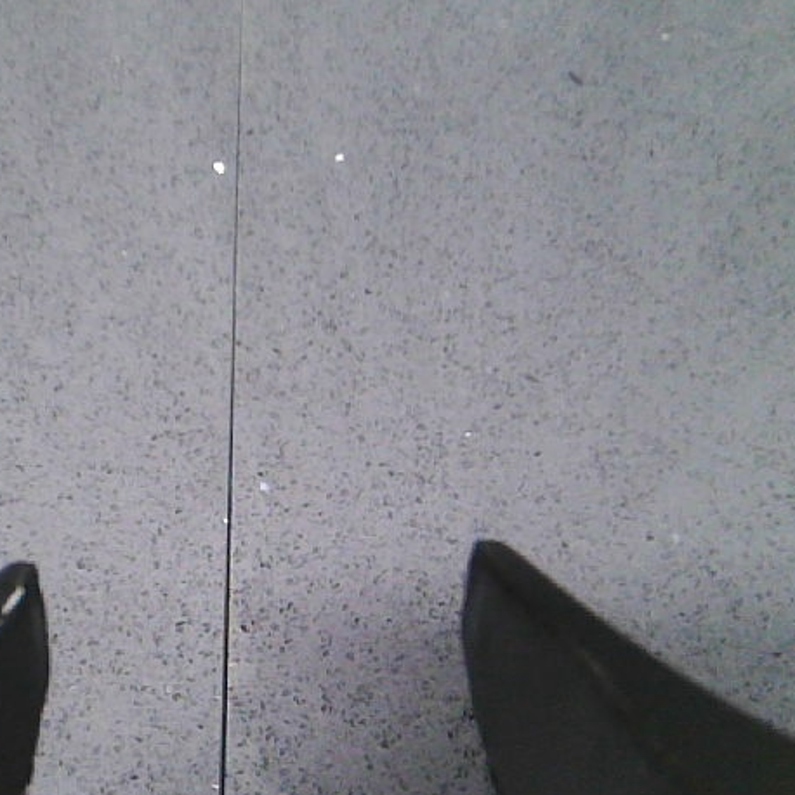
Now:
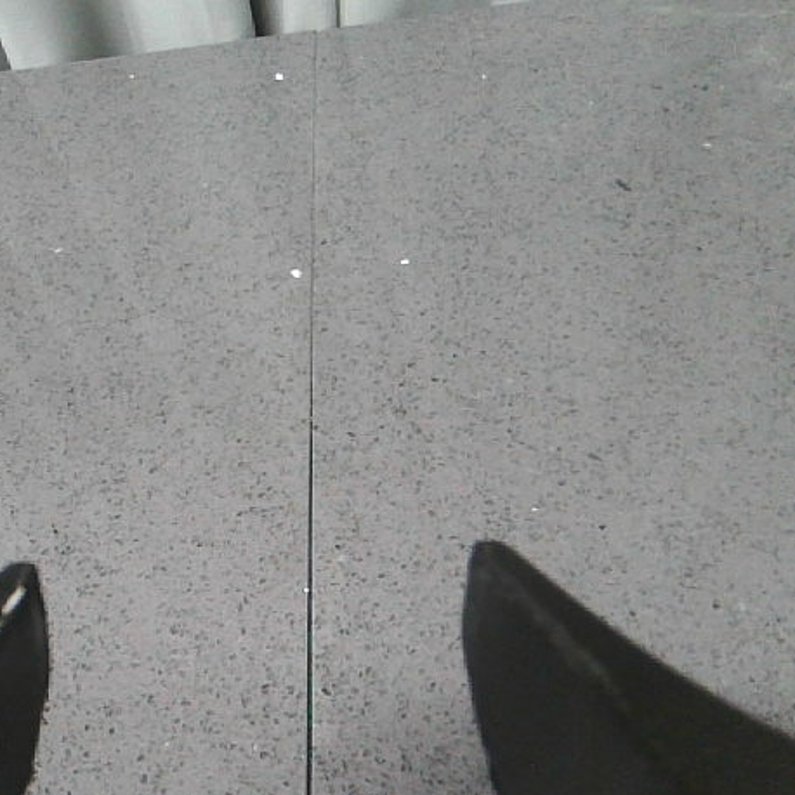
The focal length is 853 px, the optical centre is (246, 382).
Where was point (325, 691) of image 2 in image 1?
[244, 628]
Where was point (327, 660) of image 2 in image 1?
[246, 595]
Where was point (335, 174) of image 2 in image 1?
[265, 53]
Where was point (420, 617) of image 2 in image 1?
[346, 549]
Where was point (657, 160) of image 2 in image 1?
[611, 51]
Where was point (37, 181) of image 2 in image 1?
out of view
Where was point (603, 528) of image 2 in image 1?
[538, 455]
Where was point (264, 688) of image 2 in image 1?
[179, 625]
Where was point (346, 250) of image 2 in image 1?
[275, 142]
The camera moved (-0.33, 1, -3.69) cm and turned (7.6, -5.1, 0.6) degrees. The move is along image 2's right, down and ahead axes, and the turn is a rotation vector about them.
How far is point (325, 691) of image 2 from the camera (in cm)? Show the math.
In image 1: (244, 628)
Lens distortion: small
With the camera's turn undone = (244, 628) rotated by (-7.6, 5.1, -0.6) degrees = (325, 757)
Parallax in y = 757 - 691 = 66 px
Pixels from centre = 757 - 382 = 375 px
Depth = (focal length × move down - pixels from centre × move ahead) / parallax = (853 × 1 - 375 × (-3.69)) / 66 = (853 - (-1383.75)) / 66 = 2236.75 / 66 = 33.9 cm
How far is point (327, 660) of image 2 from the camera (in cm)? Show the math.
In image 1: (246, 595)
Lens distortion: small
With the camera's turn undone = (246, 595) rotated by (-7.6, 5.1, -0.6) degrees = (327, 721)
Parallax in y = 721 - 660 = 61 px
Pixels from centre = 721 - 382 = 339 px
Depth = (focal length × move down - pixels from centre × move ahead) / parallax = (853 × 1 - 339 × (-3.69)) / 61 = (853 - (-1250.91)) / 61 = 2103.91 / 61 = 34.5 cm
